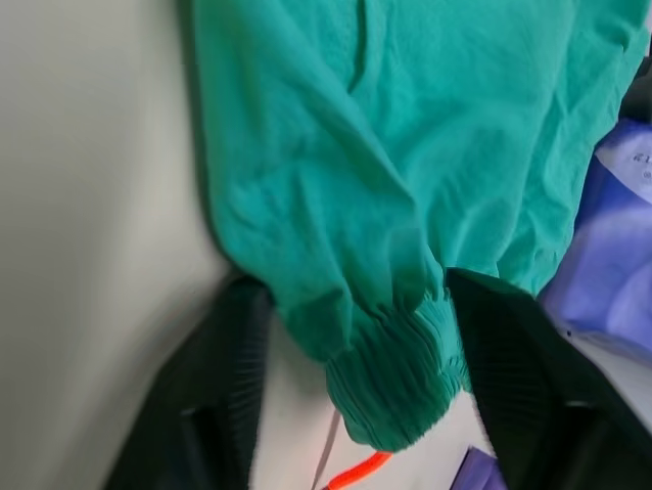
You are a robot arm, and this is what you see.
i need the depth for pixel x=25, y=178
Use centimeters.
6 cm from the camera.
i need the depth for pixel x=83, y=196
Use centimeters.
About 7 cm.
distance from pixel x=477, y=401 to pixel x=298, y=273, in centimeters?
Close to 5 cm.
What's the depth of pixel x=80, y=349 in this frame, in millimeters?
73 mm from the camera.
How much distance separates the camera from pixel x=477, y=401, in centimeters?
Maybe 9 cm.
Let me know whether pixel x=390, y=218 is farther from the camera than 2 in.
yes
